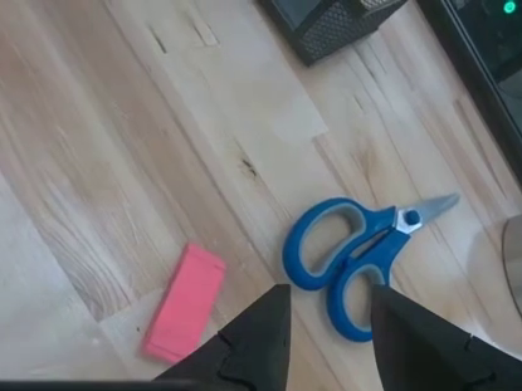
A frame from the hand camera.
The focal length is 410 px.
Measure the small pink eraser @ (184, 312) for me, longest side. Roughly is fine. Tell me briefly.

About 47mm.

